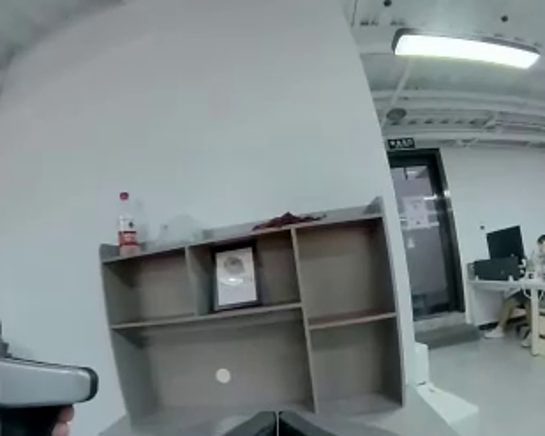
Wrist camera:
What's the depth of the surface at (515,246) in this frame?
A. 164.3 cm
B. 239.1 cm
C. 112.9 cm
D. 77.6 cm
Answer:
B.
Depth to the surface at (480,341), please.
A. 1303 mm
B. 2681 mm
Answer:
B.
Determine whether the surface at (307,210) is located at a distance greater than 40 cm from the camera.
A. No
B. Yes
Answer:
B.
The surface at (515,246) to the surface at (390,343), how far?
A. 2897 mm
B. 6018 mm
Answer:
A.
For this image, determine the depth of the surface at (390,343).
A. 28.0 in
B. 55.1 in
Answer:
A.
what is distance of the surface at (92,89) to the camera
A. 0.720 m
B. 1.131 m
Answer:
B.
